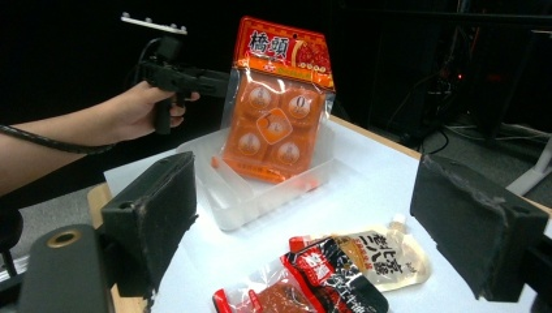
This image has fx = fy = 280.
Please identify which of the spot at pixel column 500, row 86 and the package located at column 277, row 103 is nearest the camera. the package located at column 277, row 103
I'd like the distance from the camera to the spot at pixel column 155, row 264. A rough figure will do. 0.07 m
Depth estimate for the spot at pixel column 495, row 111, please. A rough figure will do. 1.49 m
